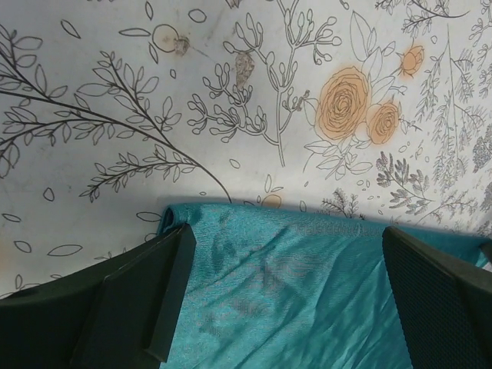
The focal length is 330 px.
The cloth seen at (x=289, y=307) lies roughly 10 cm from the fingertips.
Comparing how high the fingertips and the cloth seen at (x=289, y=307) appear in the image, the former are higher.
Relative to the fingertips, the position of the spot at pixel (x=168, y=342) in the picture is lower.
